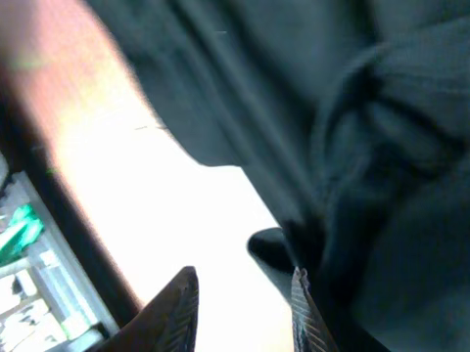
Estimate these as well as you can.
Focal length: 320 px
* **the dark garment at (x=378, y=107) ahead of fingertips along the gripper's axis (centimetres):** 1.8
* **gripper-frame in-plane gripper move to the dark garment at (x=378, y=107) (centimetres):** right by 3.8, up by 5.1
